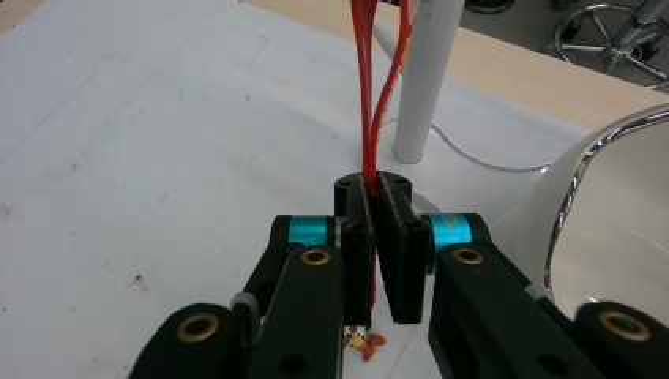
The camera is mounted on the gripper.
Need depth of the white upright post at pixel x=426, y=78 from the camera. Use m. Leave out the unit.
0.160
From this vantage point, how far off is the small orange charm at pixel x=365, y=341 (m)? Leave out the unit.
0.193
How far are the small orange charm at pixel x=365, y=341 and the white upright post at pixel x=426, y=78 from each other (m)? Leave out the unit.
0.144
Say whether point x=254, y=215 is located less than 0.1m from the camera that shot this.
No.
Give an estimate of the distance between point x=30, y=97 and point x=120, y=135. Use m. Leave out the unit.
0.107
Depth reading at point x=30, y=97 (m)? Leave out the unit.
0.301
What's the z-distance of point x=617, y=201 from the camera (m)? Leave out the unit.
0.174
Between point x=111, y=267 and point x=377, y=220, which is at greater depth?
point x=111, y=267
